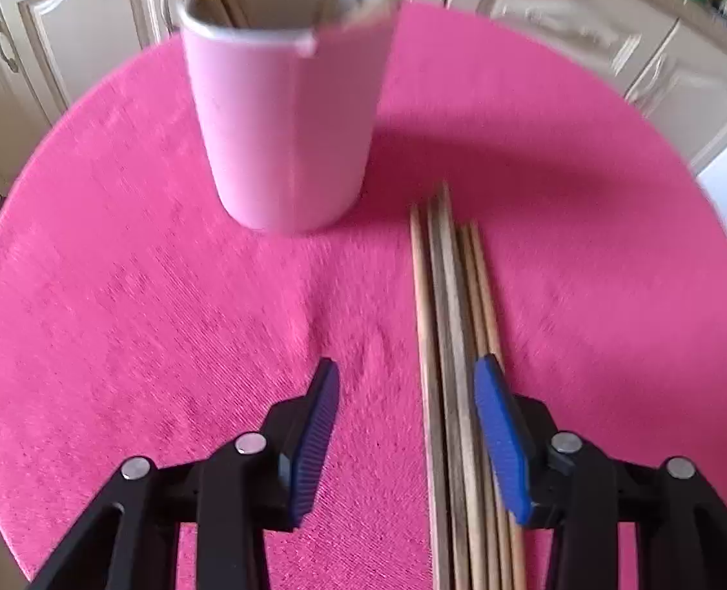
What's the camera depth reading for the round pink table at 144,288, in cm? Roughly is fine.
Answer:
About 17 centimetres.
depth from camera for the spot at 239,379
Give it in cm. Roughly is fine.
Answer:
About 16 centimetres.
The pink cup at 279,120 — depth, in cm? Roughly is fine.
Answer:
About 12 centimetres.
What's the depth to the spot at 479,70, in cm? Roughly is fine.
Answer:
About 27 centimetres.
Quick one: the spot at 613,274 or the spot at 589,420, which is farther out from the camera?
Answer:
The spot at 613,274.
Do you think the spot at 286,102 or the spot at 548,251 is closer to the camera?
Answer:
The spot at 286,102.
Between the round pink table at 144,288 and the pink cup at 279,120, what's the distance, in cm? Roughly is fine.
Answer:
About 11 centimetres.
